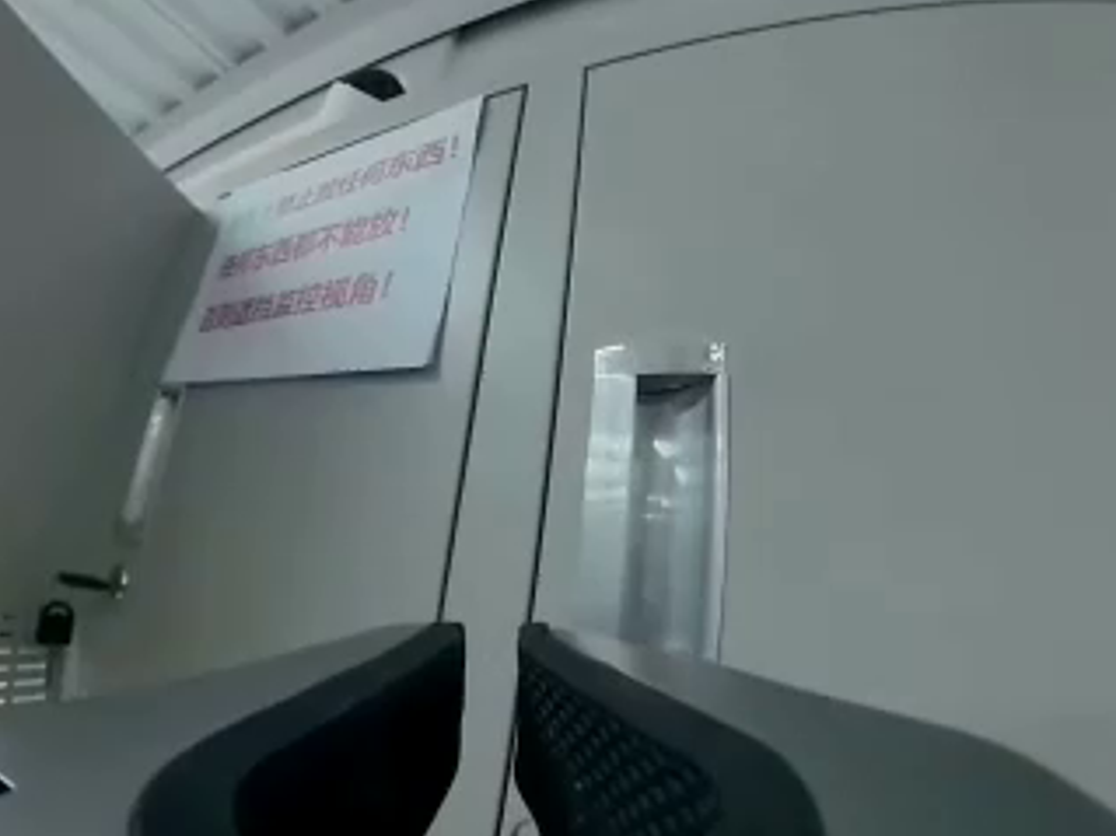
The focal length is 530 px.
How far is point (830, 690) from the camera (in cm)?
10.5
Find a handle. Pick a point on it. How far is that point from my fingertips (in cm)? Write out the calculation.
Where the fingertips would meet: pixel (460, 609), depth ≈ 10.7 cm
Handle: pixel (652, 498), depth ≈ 14.6 cm
Ahead = object depth − fingertip depth = 14.6 − 10.7 = 3.9 cm
Right of the fingertips ≈ 5.2 cm
Down from the fingertips ≈ -1.4 cm
Total distance = √(ahead² + right² + down²) = √(3.9² + 5.2² + (-1.4)²) = 6.6 cm
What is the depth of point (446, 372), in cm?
19.9
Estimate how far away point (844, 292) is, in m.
0.140
